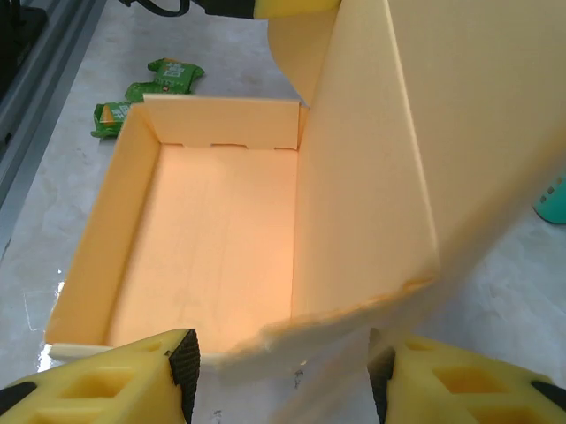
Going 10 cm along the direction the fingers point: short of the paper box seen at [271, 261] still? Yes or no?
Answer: Yes
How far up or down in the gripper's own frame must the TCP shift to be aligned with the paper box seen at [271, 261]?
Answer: 6.7 cm down
